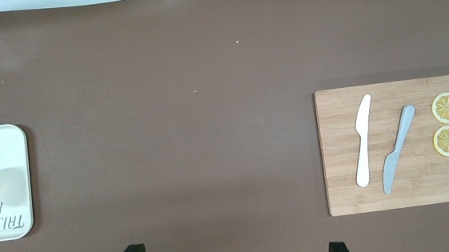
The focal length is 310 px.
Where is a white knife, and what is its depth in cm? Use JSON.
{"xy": [362, 120], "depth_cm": 58.1}
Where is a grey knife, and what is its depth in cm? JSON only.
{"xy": [408, 110], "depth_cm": 57.8}
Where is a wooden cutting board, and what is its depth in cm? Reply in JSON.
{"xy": [429, 178], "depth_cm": 57.7}
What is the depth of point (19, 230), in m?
0.587
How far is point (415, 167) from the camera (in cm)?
57.8
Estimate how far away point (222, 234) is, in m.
0.589
